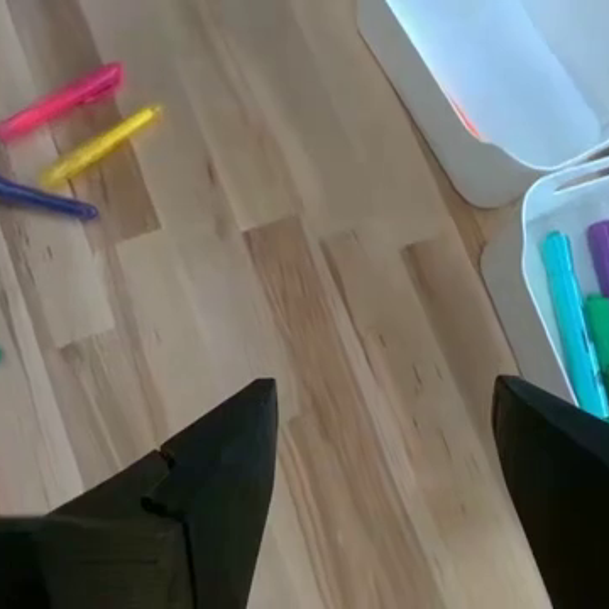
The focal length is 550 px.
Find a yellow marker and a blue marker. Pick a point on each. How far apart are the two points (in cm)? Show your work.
Yellow marker: pixel (102, 144), depth ≈ 33.4 cm
Blue marker: pixel (579, 354), depth ≈ 33.6 cm
Offset in the image plane ≈ 31.9 cm
Depth offset = 33.6 − 33.4 = 0.2 cm
Straight-line distance = √(offset in the image plane² + depth offset²) = √(31.9² + 0.2²) = 31.9 cm
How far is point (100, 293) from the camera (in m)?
0.32
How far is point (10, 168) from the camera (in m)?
0.33
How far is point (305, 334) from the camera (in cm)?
33.5
